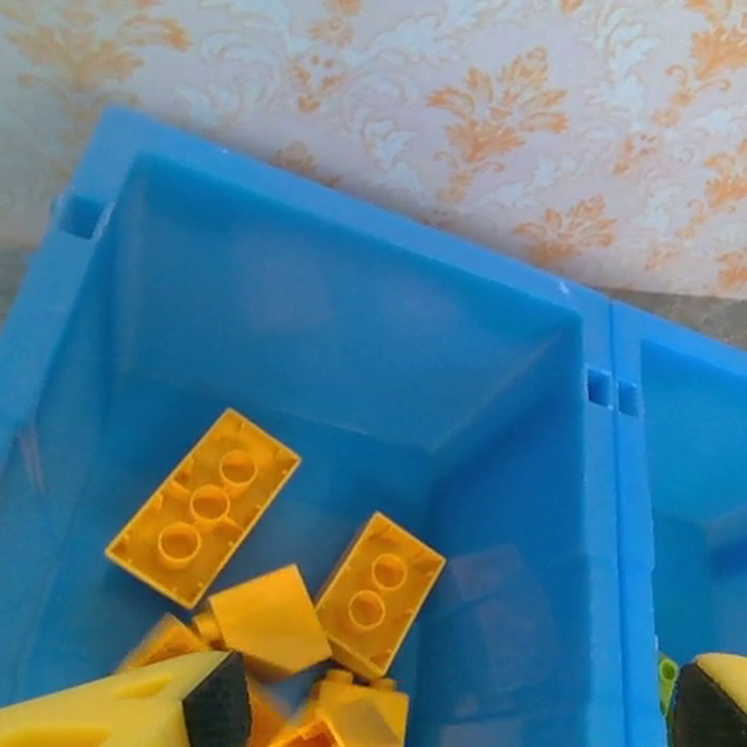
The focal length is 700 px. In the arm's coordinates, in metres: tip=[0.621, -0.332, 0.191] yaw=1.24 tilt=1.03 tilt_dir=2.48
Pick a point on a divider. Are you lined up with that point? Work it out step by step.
Divider: at (602, 534)
Where the gripper would land if lowered vertically: (331, 724)
Offset right in the image: about 0.070 m
Offset up in the image: about 0.049 m
Image right, in the arm's axes = (cos(yaw), sin(yaw)) = (cos(1.24), sin(1.24)) = (0.325, 0.946)
Image up, in the arm's axes = (-sin(yaw), cos(yaw)) = (-0.946, 0.325)
Move = offset right * image right + offset up * image up = 0.070 * (0.325, 0.946) + 0.049 * (-0.946, 0.325) = (-0.024, 0.082) m
Target = tip + move = (0.621, -0.332) + (-0.024, 0.082) = (0.597, -0.250) m
Length of the move = sqrt((-0.024)^2 + 0.082^2) = 0.085 m
Lined up (within 0.02 m)? 0.085 >= 0.02, so no
